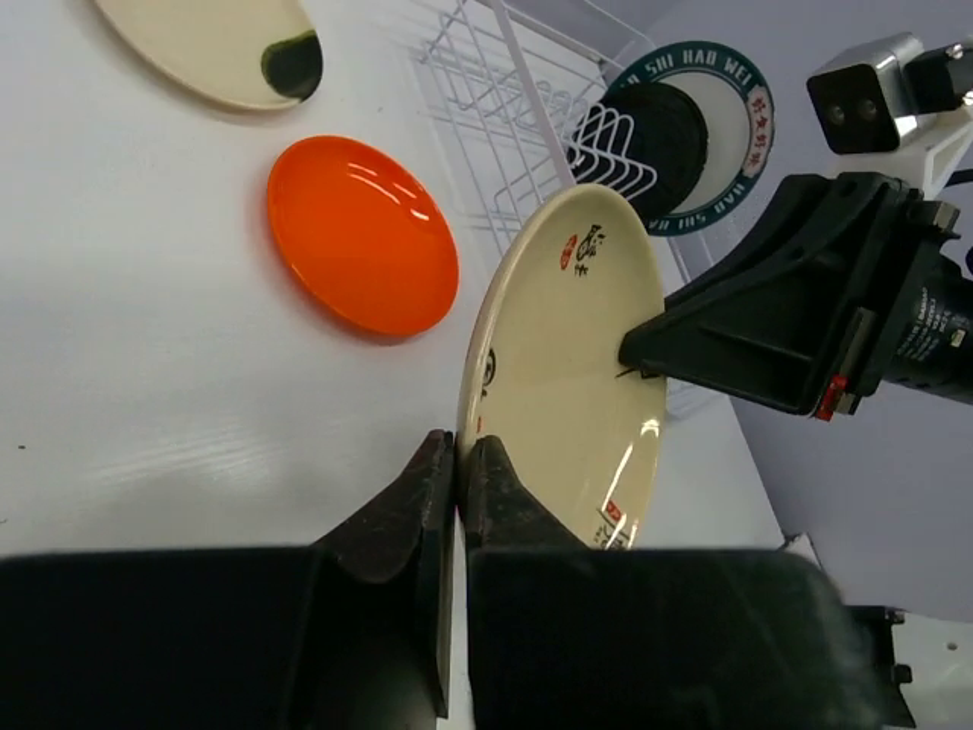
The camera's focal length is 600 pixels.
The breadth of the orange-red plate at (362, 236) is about 5.8 inches.
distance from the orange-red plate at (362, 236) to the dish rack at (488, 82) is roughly 11.7 inches
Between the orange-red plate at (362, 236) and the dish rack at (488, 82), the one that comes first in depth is the orange-red plate.
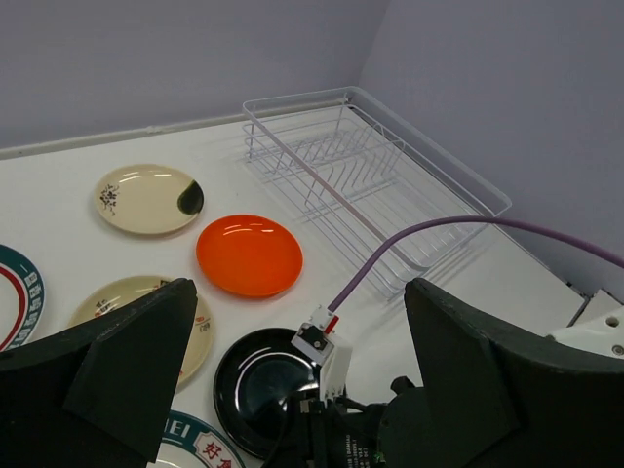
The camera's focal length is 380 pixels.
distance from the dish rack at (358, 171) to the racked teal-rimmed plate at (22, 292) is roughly 23.3 inches
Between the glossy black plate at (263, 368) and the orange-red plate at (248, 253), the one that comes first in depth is the glossy black plate.
